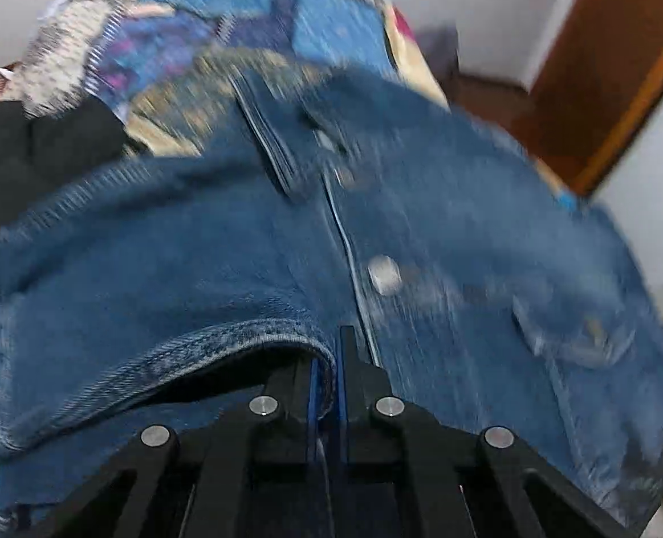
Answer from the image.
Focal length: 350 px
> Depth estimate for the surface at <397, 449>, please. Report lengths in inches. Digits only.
2.8
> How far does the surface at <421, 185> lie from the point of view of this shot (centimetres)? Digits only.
24.2
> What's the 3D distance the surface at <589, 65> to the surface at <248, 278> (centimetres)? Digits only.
210.7
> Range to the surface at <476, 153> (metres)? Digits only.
0.264
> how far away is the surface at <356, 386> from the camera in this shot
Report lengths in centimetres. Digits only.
9.2
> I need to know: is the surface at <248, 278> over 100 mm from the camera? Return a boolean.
true
